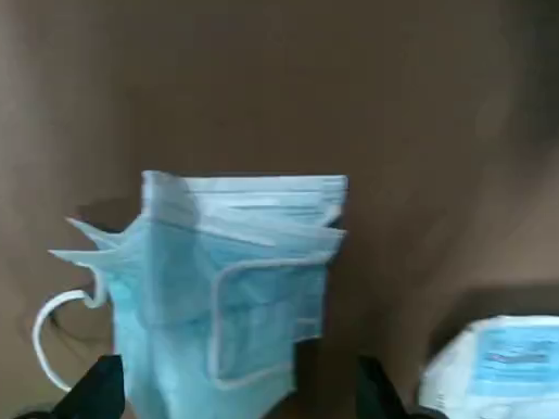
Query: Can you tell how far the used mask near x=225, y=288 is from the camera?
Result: Its depth is about 17.5 cm.
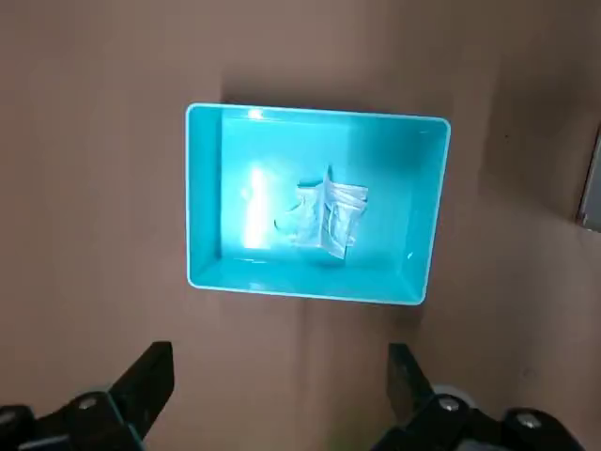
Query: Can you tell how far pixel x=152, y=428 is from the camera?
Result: Its depth is about 67.6 cm.
